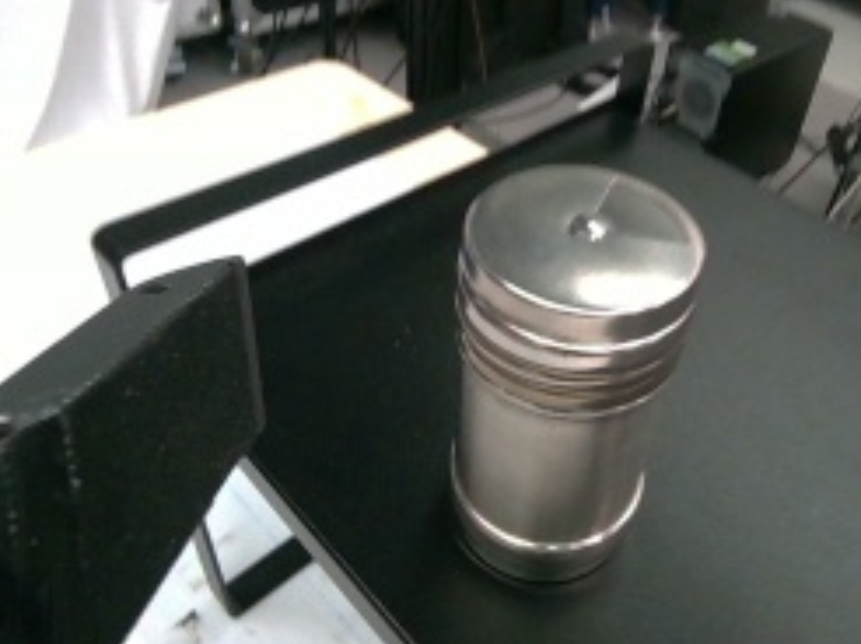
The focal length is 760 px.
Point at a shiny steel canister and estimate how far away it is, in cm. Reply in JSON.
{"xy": [586, 246], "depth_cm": 12.4}
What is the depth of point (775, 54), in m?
1.539
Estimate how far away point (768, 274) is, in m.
0.248
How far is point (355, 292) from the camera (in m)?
0.223
